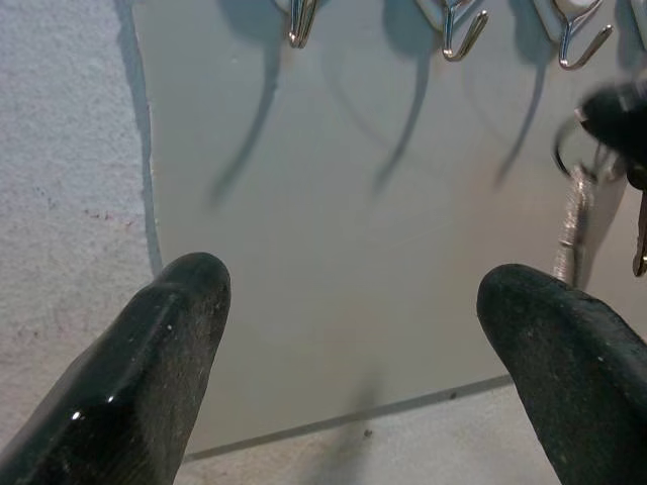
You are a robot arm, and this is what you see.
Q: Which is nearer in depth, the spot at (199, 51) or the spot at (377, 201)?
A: the spot at (199, 51)
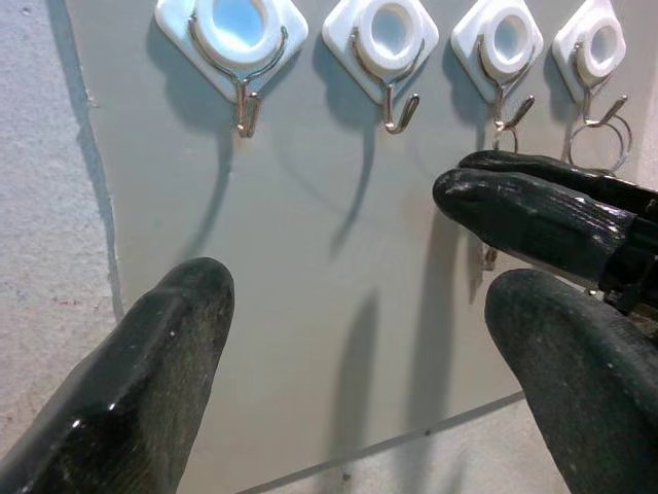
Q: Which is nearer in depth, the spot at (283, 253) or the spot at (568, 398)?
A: the spot at (568, 398)
